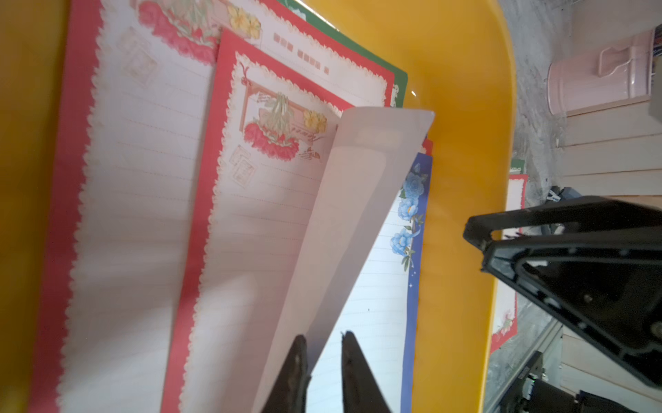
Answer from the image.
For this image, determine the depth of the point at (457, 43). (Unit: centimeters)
14.4 centimeters
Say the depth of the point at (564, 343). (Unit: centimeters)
59.7 centimeters
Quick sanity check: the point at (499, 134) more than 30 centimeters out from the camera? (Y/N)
N
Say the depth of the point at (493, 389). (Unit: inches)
13.9 inches
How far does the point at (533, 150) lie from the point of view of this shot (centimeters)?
39.4 centimeters
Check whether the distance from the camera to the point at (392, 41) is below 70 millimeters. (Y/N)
N
